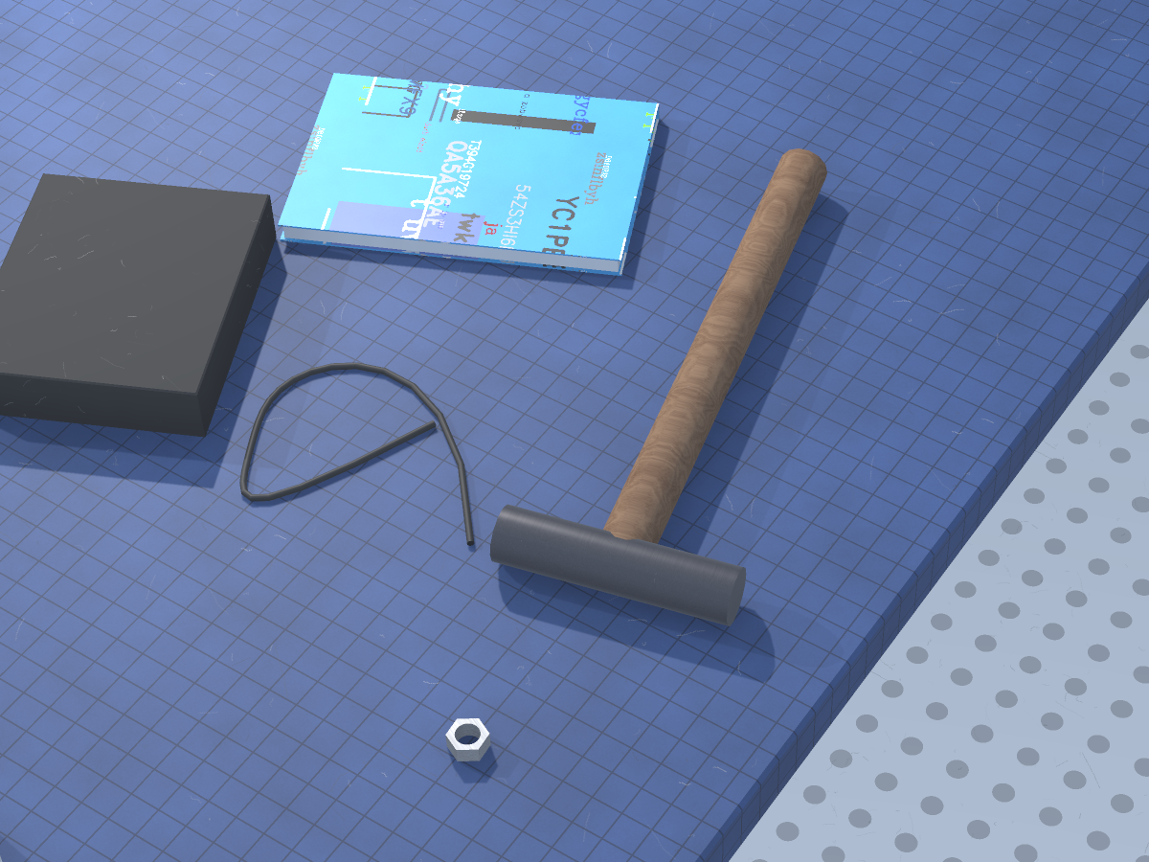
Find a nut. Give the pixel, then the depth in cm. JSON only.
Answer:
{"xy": [467, 730], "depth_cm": 112.0}

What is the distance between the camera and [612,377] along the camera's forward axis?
4.138 feet

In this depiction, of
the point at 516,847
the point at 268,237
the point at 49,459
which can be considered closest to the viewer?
the point at 516,847

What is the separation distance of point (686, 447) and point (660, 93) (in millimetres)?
273

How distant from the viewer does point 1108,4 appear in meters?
1.44

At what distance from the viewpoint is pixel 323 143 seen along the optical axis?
4.477ft

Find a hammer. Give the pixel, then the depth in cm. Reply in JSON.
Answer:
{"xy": [677, 438], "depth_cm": 120.0}

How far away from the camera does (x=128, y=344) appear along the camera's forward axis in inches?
48.97

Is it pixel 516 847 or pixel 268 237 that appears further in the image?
pixel 268 237

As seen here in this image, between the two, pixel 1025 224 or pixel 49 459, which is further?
pixel 1025 224

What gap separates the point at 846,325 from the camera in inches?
50.40

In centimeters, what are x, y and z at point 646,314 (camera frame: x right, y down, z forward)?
(3.5, -5.6, 128.9)

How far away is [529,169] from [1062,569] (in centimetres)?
91.5

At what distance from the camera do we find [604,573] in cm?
115.5

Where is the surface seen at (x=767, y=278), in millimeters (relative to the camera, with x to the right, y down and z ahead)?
(93, -73, 1274)

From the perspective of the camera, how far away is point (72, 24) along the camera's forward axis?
145.4 centimetres

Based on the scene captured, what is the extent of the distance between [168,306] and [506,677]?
0.854ft

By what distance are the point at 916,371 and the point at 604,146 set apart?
212 mm

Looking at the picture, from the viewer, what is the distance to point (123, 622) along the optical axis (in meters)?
1.17
